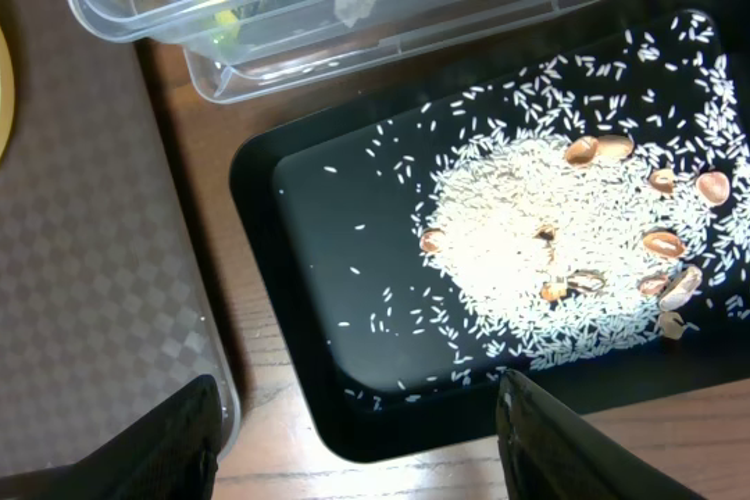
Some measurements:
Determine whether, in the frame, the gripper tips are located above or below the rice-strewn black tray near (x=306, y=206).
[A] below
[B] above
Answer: A
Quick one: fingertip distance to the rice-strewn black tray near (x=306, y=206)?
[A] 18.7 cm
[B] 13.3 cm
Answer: A
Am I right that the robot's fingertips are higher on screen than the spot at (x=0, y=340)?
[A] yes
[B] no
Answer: B
